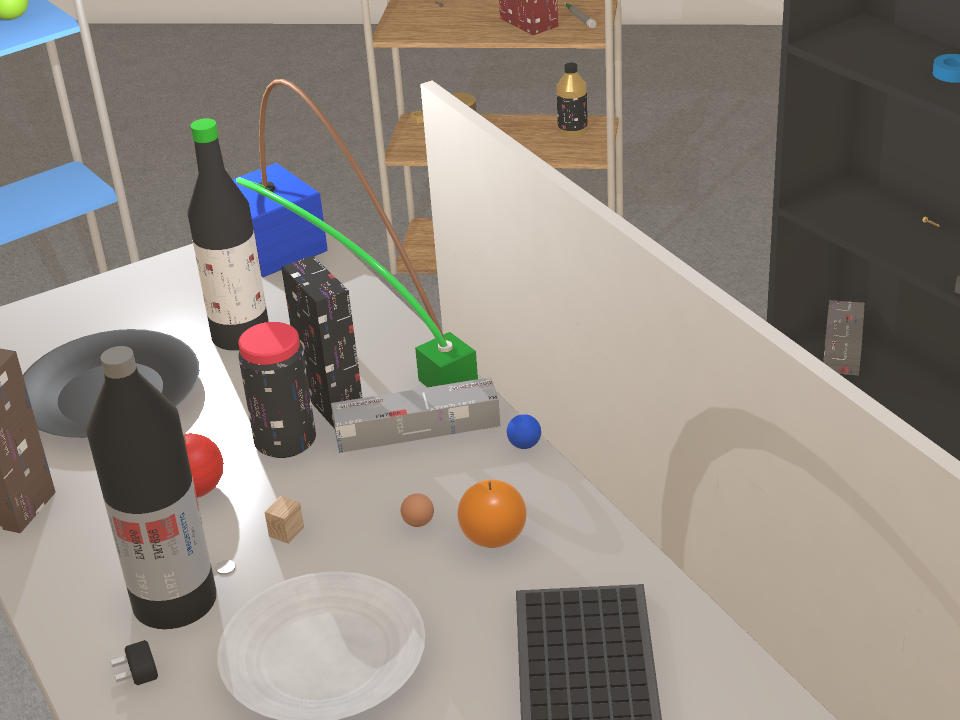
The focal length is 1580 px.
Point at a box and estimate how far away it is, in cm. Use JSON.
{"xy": [323, 333], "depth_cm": 178.7}
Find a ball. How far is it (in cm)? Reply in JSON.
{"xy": [417, 510], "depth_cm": 169.0}
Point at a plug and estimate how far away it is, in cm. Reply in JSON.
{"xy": [137, 664], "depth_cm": 153.7}
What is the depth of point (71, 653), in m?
1.59
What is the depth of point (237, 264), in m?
1.94
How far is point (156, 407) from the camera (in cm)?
148.5
